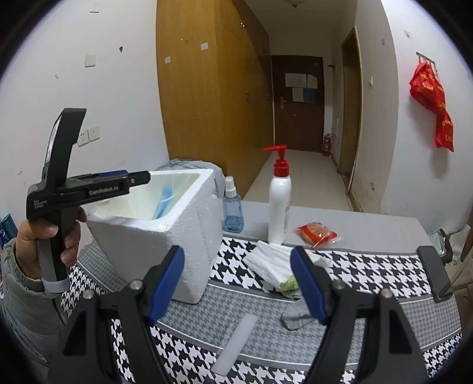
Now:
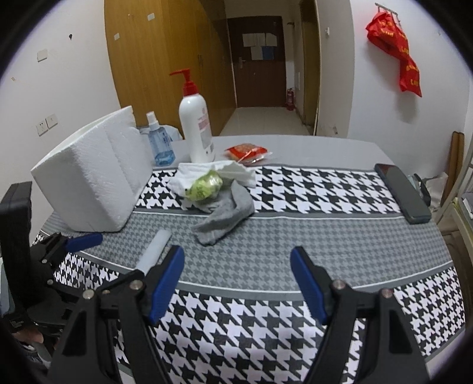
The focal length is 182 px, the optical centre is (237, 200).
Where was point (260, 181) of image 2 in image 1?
[331, 267]
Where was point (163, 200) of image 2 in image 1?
[242, 277]
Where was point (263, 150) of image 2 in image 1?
[334, 235]
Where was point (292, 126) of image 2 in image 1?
[328, 174]
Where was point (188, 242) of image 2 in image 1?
[274, 326]
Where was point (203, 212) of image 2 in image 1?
[286, 297]
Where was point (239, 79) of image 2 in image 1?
[279, 120]
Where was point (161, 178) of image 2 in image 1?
[233, 248]
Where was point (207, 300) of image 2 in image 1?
[293, 374]
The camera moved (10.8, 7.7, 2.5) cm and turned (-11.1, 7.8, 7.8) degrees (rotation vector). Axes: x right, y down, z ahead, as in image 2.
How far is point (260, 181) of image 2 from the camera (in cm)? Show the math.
In image 1: (331, 267)
Lens distortion: too large to triangulate
Estimated depth ≈ 30.5 cm
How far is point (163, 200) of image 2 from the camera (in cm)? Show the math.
In image 1: (242, 277)
Lens distortion: too large to triangulate
Estimated depth ≈ 29.5 cm
